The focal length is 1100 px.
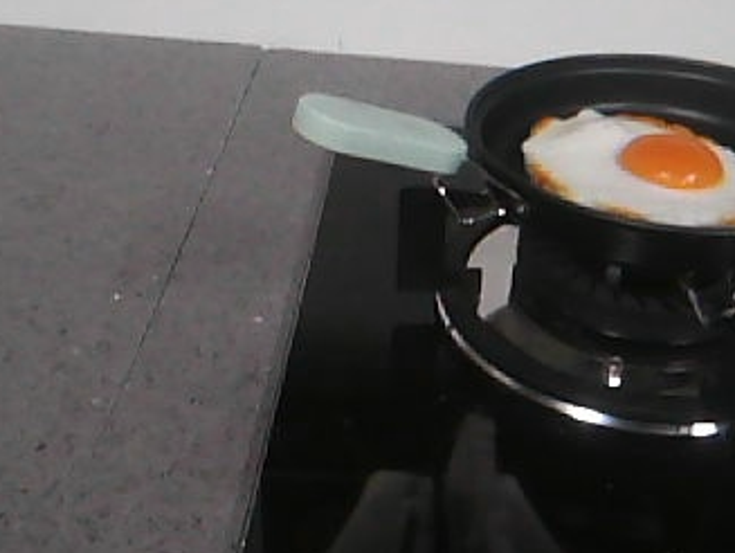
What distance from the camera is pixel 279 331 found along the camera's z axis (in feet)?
1.54

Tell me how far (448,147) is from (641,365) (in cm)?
12.0

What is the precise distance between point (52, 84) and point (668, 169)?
38.9 centimetres

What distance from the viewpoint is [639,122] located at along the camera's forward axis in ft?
1.56

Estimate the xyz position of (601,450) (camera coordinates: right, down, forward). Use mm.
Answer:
(88, 65, 407)

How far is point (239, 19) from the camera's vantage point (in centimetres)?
72.4

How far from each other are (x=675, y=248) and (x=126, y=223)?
276mm

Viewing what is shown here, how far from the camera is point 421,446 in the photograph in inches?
16.08

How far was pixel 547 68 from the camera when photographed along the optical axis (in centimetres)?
49.9

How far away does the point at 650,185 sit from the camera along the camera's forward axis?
1.419ft

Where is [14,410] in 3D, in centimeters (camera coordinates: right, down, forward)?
(-13.2, 5.0, 42.6)

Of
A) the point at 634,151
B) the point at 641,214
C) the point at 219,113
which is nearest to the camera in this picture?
the point at 641,214

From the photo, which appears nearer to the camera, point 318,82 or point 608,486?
point 608,486

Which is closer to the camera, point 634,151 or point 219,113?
point 634,151

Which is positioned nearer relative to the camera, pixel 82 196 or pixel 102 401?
pixel 102 401

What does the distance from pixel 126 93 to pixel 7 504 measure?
1.084 ft

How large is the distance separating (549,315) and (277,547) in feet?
0.49

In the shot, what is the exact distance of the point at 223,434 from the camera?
0.42m

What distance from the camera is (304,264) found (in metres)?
0.52

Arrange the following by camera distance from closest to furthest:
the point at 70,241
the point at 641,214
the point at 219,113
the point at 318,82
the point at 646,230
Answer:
1. the point at 646,230
2. the point at 641,214
3. the point at 70,241
4. the point at 219,113
5. the point at 318,82

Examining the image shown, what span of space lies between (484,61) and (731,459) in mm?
387

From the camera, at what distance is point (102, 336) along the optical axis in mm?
466

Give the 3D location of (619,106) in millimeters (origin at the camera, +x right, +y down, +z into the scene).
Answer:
(117, -79, 507)
